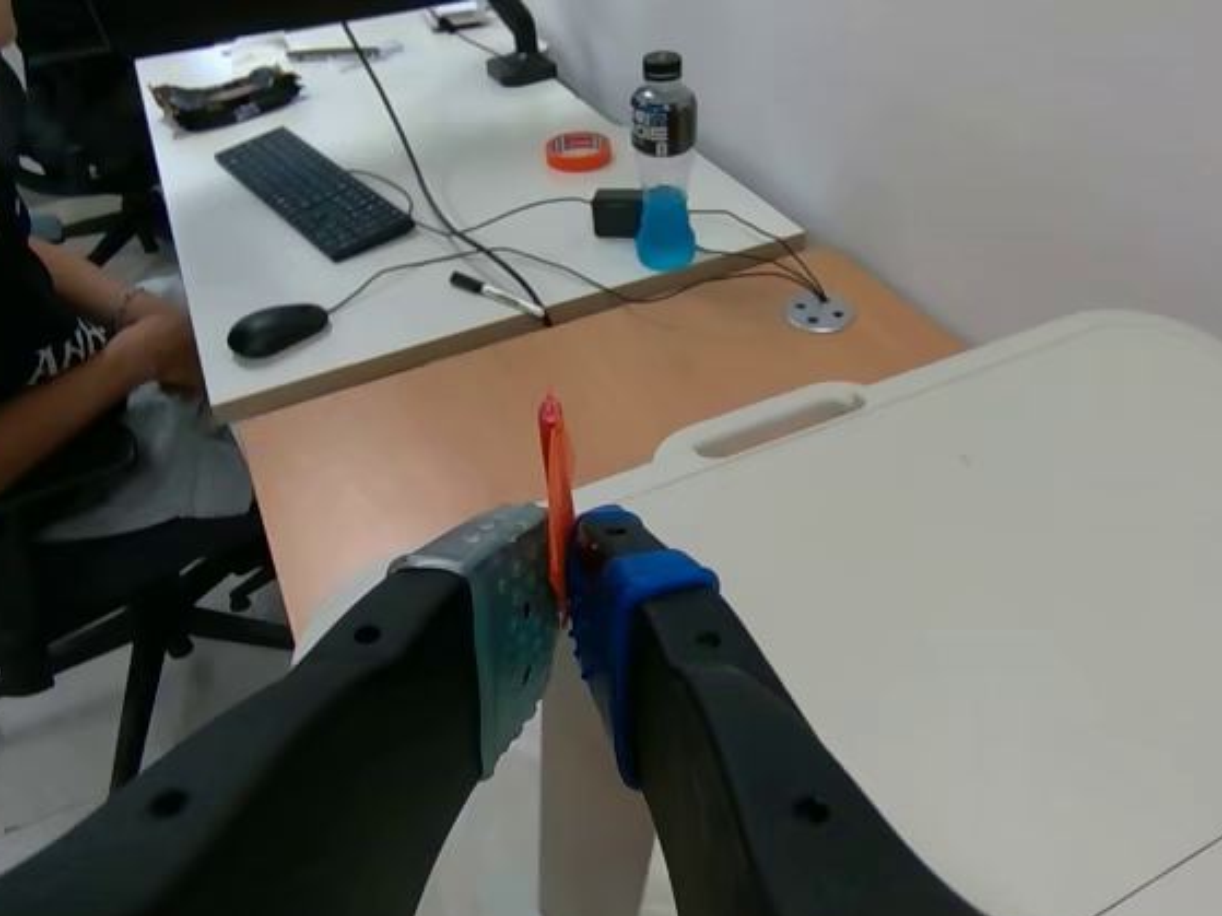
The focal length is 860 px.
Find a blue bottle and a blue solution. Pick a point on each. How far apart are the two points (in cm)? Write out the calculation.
Blue bottle: pixel (665, 103), depth ≈ 83.3 cm
Blue solution: pixel (665, 241), depth ≈ 94.8 cm
Gap across the image ≈ 9.9 cm
Depth gap = 94.8 - 83.3 = 11.5 cm
Straight-line distance = √(gap across the image² + depth gap²) = √(9.9² + 11.5²) = 15.2 cm
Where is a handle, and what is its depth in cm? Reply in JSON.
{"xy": [748, 427], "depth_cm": 46.9}
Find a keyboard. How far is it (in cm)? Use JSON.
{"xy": [344, 219], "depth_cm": 102.6}
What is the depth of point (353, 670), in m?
0.08
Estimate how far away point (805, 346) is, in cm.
86.3
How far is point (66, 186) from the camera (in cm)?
203.4
